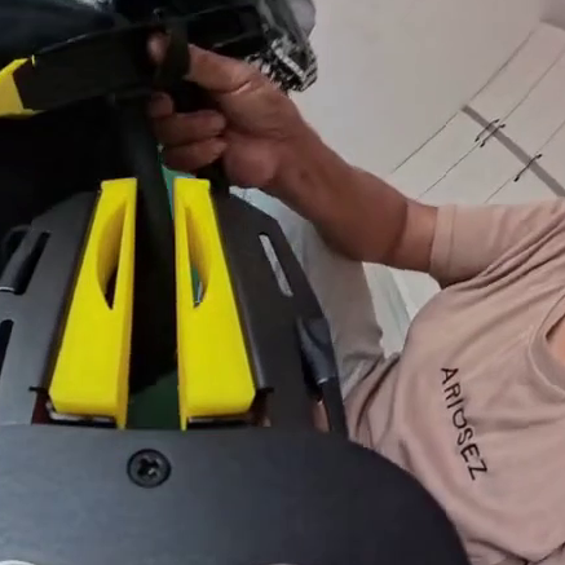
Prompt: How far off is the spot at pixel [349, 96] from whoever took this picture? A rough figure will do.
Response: approx. 8 ft

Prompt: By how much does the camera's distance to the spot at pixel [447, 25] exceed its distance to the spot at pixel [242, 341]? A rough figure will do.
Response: approx. 7 ft

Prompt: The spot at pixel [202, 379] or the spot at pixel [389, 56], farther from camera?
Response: the spot at pixel [389, 56]

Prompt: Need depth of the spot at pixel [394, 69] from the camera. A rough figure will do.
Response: approx. 8 ft

